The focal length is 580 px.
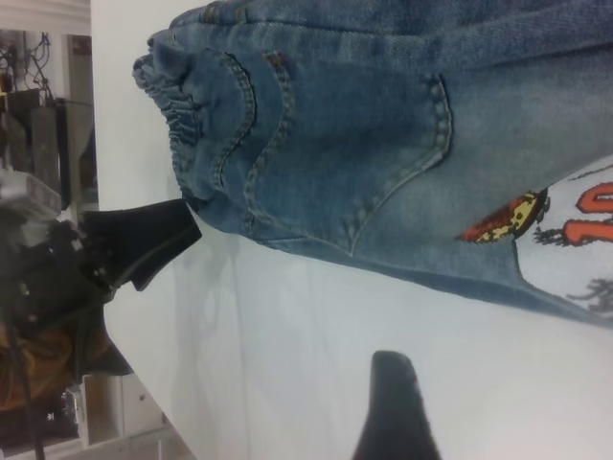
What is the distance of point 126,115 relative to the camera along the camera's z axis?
2.298 ft

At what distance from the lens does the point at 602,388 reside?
23.2 cm

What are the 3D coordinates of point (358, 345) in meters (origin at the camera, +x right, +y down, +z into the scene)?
(0.036, 0.068, 0.362)

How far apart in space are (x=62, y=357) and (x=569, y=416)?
192.4 cm

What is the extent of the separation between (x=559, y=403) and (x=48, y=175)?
161.0 cm

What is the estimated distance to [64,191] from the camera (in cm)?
151.0

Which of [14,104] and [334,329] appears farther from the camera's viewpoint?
[14,104]

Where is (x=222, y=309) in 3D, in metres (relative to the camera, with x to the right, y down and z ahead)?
(-0.072, 0.067, 0.533)

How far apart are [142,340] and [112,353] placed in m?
1.38

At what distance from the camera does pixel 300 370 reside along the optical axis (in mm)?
425

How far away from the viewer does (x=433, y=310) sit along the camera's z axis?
30.5 cm

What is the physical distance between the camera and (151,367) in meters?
0.72

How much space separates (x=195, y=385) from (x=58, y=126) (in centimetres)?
111.2

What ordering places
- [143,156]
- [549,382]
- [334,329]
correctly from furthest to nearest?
1. [143,156]
2. [334,329]
3. [549,382]

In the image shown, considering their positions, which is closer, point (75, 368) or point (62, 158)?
point (62, 158)

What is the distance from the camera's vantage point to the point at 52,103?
1585 mm

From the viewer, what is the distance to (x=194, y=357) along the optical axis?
601mm
